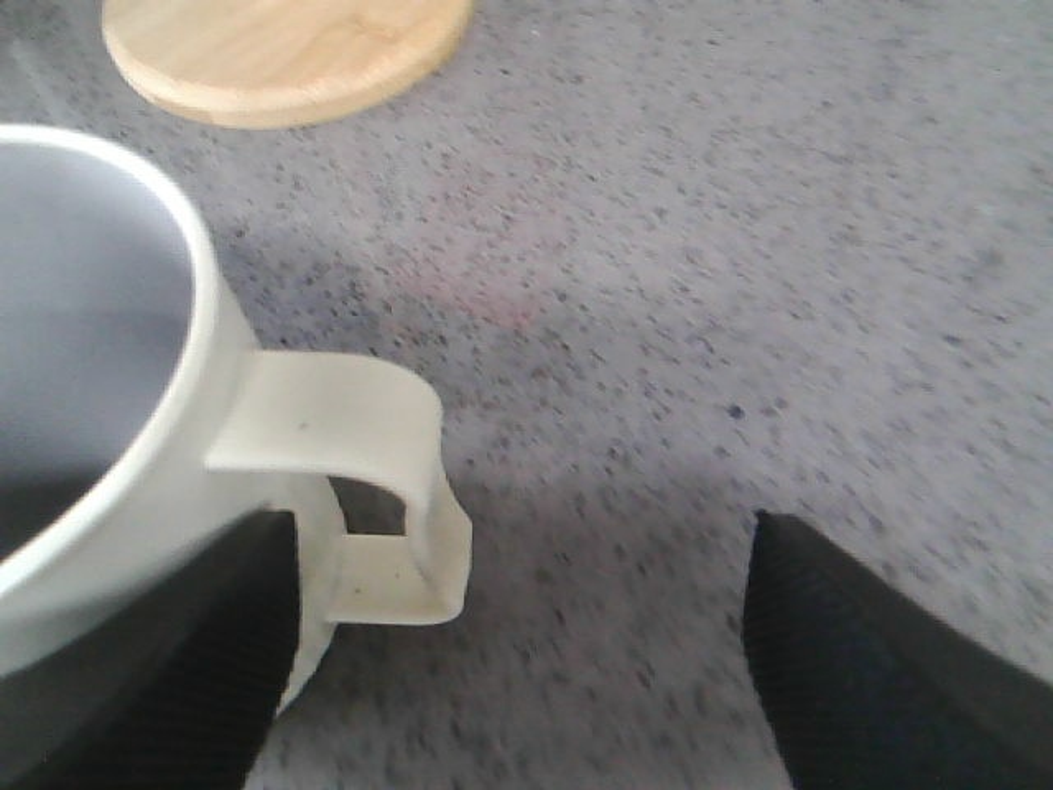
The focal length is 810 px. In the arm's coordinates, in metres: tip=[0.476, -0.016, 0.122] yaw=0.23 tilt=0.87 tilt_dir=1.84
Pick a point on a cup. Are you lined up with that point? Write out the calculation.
Cup: at (152, 423)
Where the gripper would land if lowered straight down: (558, 676)
Gap right in the picture ≈ -0.042 m
Gap up in the picture ≈ 0.012 m
Picture right, in the arm's axes = (cos(yaw), sin(yaw)) = (cos(0.23), sin(0.23)) = (0.974, 0.228)
Picture up, in the arm's axes = (-sin(yaw), cos(yaw)) = (-0.228, 0.974)
Move = gap right × picture right + gap up × picture up = -0.042 × (0.974, 0.228) + 0.012 × (-0.228, 0.974) = (-0.044, 0.002) m
New position = tip + move = (0.476, -0.016) + (-0.044, 0.002) = (0.432, -0.014) m
Length of the move = √((-0.044)² + 0.002²) = 0.044 m
Lined up (within 0.02 m)? 0.044 ≥ 0.02, so no
